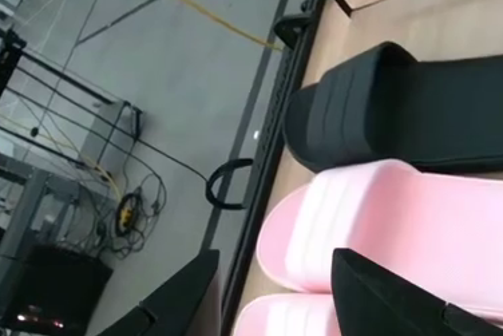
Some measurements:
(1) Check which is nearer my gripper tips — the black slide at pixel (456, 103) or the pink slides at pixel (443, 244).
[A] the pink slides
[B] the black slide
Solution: A
